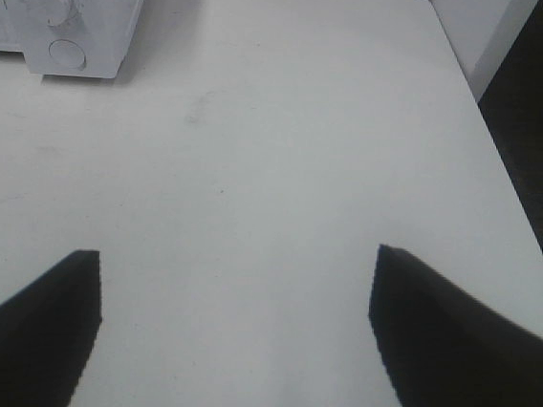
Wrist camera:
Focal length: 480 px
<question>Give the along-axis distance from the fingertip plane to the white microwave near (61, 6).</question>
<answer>35.6 centimetres from the fingertips.</answer>
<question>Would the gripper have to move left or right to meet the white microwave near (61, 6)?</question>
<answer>From what I can see, left.</answer>
